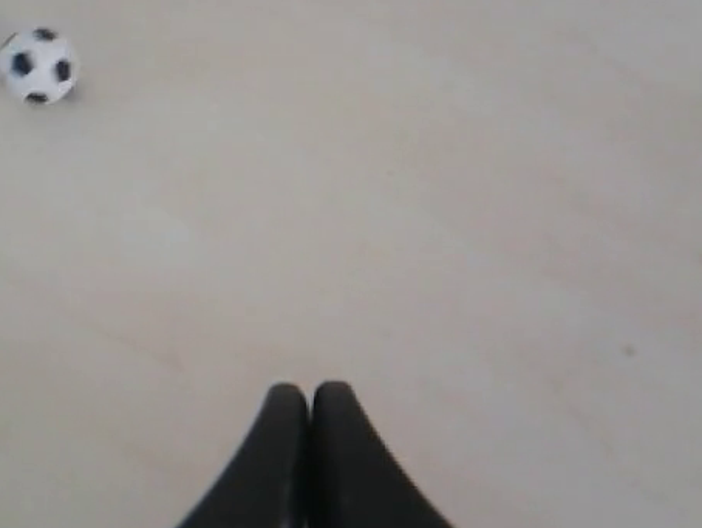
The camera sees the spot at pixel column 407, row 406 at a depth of 30.3 cm.
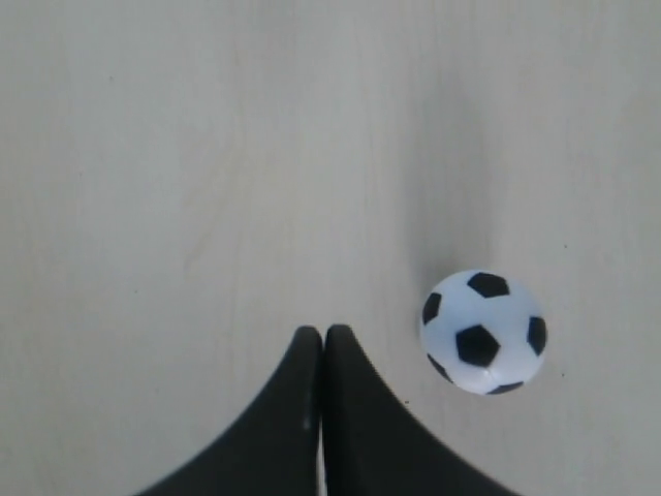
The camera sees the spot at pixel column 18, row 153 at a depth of 14.0 cm.
